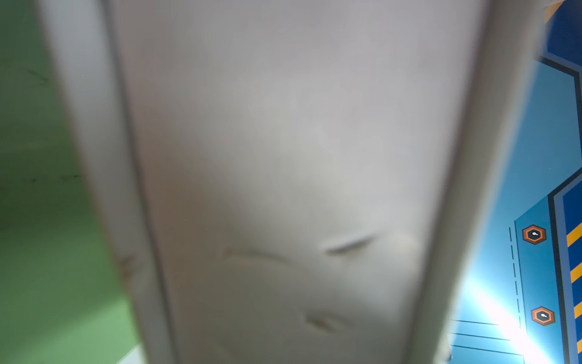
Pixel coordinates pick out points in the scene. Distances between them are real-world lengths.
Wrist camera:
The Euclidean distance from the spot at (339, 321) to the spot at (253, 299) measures 22 mm.
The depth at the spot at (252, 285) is 49 mm.
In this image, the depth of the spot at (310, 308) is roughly 50 mm.
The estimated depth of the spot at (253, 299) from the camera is 50 mm.
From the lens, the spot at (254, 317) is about 50 mm away.
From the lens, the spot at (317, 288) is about 48 mm away.
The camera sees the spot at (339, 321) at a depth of 51 mm.
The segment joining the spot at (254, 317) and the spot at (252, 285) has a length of 8 mm.
